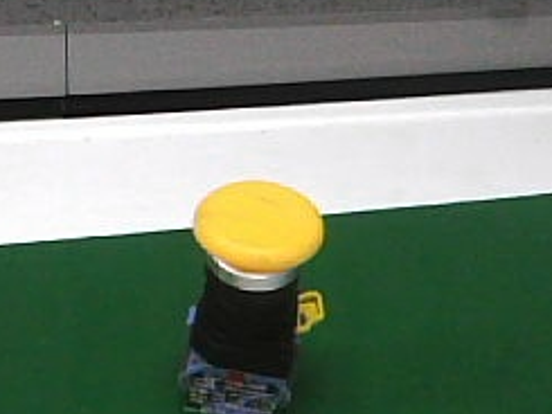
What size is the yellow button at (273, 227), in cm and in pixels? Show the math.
Actual span ≈ 3.7 cm
Edge pixels: (194, 227), (323, 227)
Apparent span = 323 - 194 = 129 px
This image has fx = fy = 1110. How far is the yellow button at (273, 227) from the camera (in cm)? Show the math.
Distance = focal length × actual span / apparent span = 1110 × 3.7 / 129 = 31.8 cm
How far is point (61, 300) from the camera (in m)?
0.40
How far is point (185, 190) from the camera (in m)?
0.57
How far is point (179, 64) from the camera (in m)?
0.60
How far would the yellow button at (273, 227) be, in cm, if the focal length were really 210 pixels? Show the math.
Distance = focal length × actual span / apparent span = 210 × 3.7 / 129 = 6.0 cm
